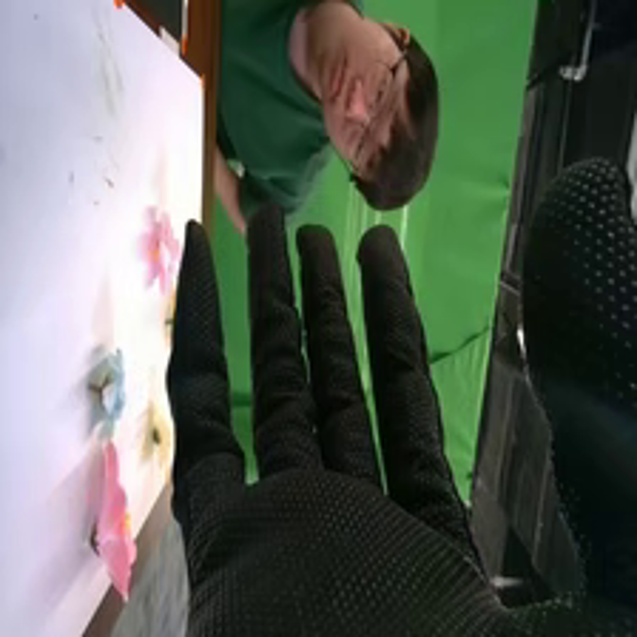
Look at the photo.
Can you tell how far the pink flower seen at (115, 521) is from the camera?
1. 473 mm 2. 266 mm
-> 2
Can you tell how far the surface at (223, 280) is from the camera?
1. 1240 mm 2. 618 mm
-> 1
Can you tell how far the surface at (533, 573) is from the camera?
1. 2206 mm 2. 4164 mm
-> 1
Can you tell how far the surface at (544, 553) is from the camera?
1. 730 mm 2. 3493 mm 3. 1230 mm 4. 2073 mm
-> 4
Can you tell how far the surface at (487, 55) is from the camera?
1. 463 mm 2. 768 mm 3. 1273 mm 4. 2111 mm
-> 3
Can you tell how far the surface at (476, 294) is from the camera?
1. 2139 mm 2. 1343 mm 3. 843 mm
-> 2
